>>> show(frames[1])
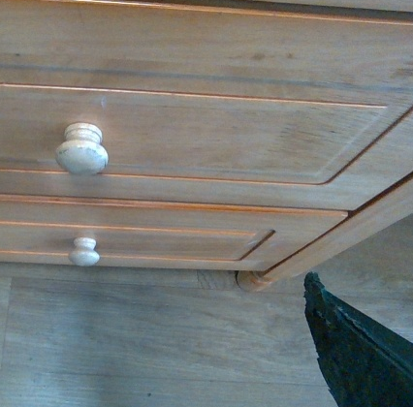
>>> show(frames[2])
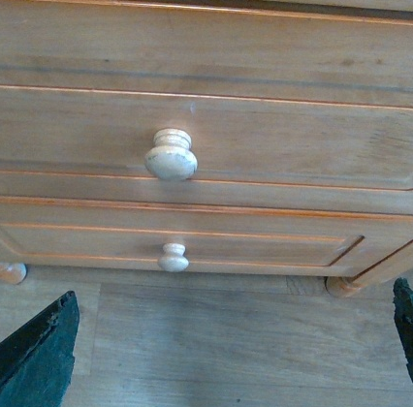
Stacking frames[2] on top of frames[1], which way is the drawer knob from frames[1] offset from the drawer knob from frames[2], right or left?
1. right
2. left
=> 2
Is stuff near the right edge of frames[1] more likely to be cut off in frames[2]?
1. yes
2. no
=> 1
